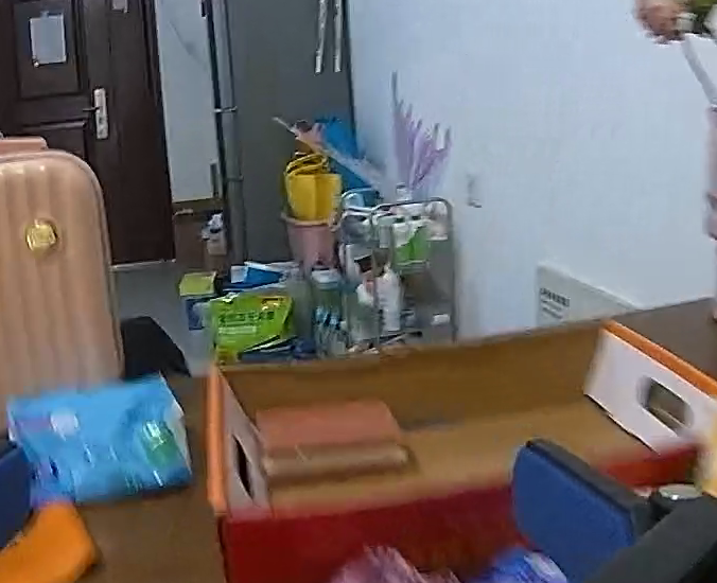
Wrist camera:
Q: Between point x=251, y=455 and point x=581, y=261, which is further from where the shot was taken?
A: point x=581, y=261
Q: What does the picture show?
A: A cluttered room with an open box on a table, a ribbed suitcase, a blue packet, and a cart of bottles by a pale wall.
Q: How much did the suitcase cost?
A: Can't tell from the photo.
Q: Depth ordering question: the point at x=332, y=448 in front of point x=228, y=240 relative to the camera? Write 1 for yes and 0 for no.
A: 1
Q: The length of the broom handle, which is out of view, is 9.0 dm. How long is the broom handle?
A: 9.0 dm
